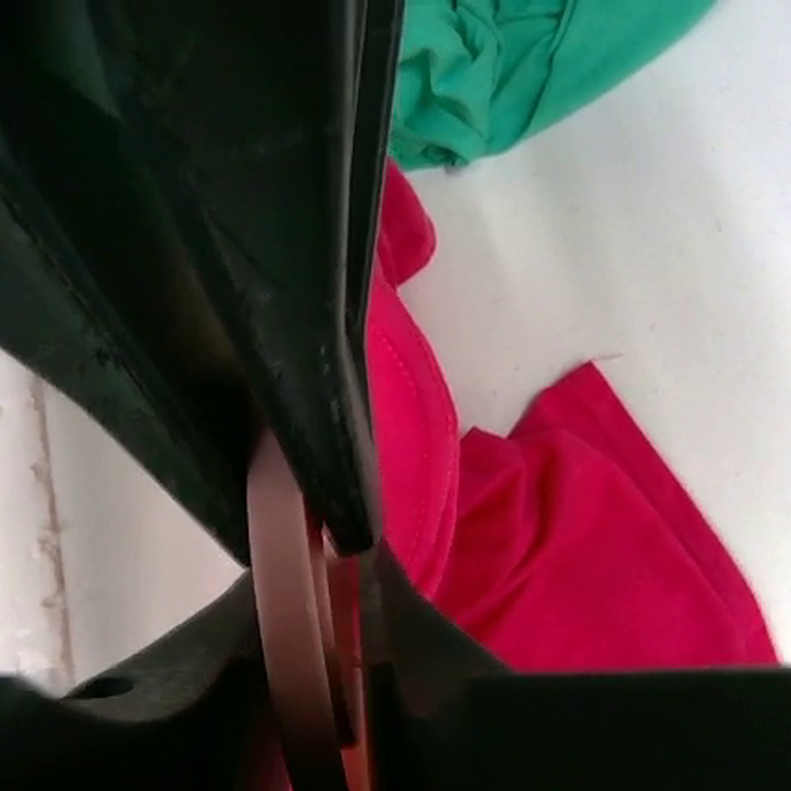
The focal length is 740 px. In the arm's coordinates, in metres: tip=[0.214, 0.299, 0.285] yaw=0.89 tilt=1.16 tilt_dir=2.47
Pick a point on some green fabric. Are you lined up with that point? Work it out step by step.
Green fabric: pixel (491, 69)
Spot straight below the gripper: (330, 545)
Error right in the picture: about 0.081 m
Error up in the picture: about 0.311 m
Picture right, in the arm's axes = (cos(yaw), sin(yaw)) = (cos(0.89), sin(0.89)) = (0.629, 0.777)
Picture up, in the arm's axes = (-sin(yaw), cos(yaw)) = (-0.777, 0.629)
Move = error right * picture right + error up * picture up = 0.081 * (0.629, 0.777) + 0.311 * (-0.777, 0.629) = (-0.191, 0.259) m
Target = tip + move = (0.214, 0.299) + (-0.191, 0.259) = (0.023, 0.558) m
Length of the move = sqrt((-0.191)^2 + 0.259^2) = 0.322 m
Lined up (within 0.02 m)? 0.322 >= 0.02, so no
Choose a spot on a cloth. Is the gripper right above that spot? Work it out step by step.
Cloth: pixel (552, 537)
Spot straight below the gripper: (330, 545)
Error right in the picture: about 0.105 m
Error up in the picture: about 0.041 m
Picture right, in the arm's axes = (cos(yaw), sin(yaw)) = (cos(0.89), sin(0.89)) = (0.629, 0.777)
Picture up, in the arm's axes = (-sin(yaw), cos(yaw)) = (-0.777, 0.629)
Move = error right * picture right + error up * picture up = 0.105 * (0.629, 0.777) + 0.041 * (-0.777, 0.629) = (0.034, 0.107) m
Target = tip + move = (0.214, 0.299) + (0.034, 0.107) = (0.248, 0.406) m
Length of the move = sqrt(0.034^2 + 0.107^2) = 0.112 m
Lined up (within 0.02 m)? 0.112 >= 0.02, so no
